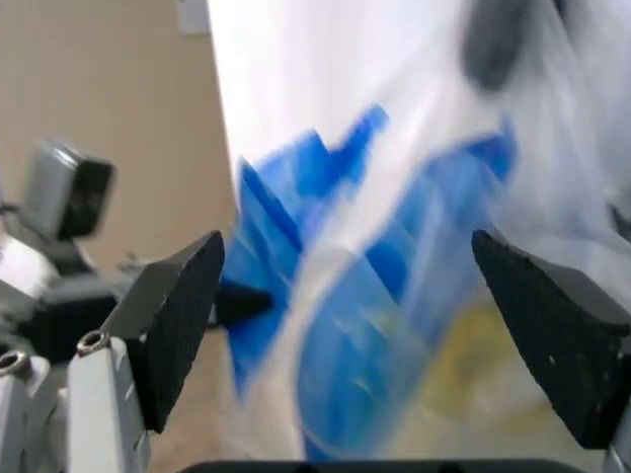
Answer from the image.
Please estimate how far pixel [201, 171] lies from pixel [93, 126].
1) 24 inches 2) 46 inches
1
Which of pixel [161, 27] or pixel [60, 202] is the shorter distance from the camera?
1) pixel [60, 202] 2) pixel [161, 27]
1
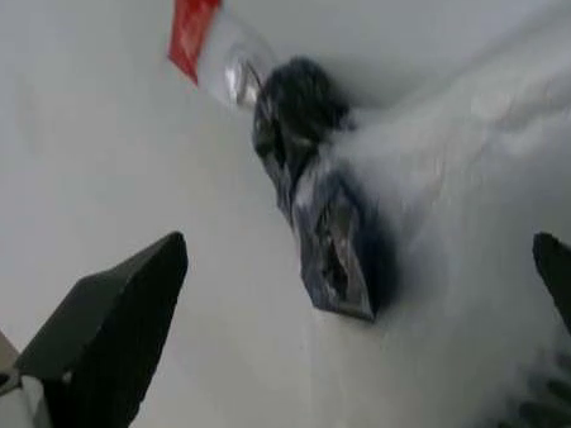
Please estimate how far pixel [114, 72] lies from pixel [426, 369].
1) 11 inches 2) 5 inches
1
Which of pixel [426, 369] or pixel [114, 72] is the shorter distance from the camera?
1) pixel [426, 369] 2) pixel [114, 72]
1
